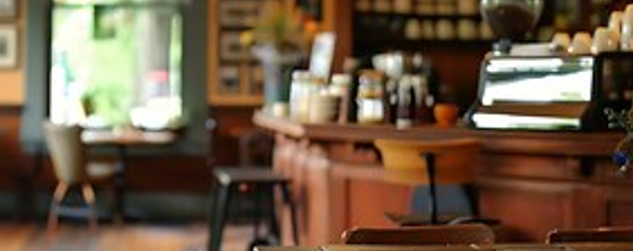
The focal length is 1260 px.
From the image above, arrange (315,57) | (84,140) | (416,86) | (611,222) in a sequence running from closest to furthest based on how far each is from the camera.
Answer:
(611,222)
(416,86)
(315,57)
(84,140)

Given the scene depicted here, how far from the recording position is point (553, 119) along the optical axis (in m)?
5.33

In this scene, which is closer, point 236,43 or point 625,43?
point 625,43

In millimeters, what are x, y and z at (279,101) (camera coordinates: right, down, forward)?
(-241, -153, 8167)

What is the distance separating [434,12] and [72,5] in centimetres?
311

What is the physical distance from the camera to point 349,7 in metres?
10.1

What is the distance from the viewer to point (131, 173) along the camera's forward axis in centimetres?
1074

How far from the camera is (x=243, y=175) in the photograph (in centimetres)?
743

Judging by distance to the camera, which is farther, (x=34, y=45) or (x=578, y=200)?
(x=34, y=45)

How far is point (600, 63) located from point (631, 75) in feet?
0.88

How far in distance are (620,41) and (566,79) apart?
0.32 m

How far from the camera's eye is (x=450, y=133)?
222 inches

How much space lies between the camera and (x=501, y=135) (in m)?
5.41

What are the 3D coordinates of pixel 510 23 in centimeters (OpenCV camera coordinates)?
(92, -49, 614)

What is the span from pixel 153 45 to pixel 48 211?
1711mm

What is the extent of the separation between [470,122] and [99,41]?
5800mm

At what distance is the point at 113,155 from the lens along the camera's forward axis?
10821mm

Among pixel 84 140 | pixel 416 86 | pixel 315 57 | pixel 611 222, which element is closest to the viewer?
pixel 611 222

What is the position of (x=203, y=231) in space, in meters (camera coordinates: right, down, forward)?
(-0.91, 0.86, 10.07)

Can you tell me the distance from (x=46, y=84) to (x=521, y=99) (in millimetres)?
6029

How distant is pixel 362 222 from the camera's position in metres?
6.29

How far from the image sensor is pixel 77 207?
10.6 metres

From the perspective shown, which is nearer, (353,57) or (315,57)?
(315,57)
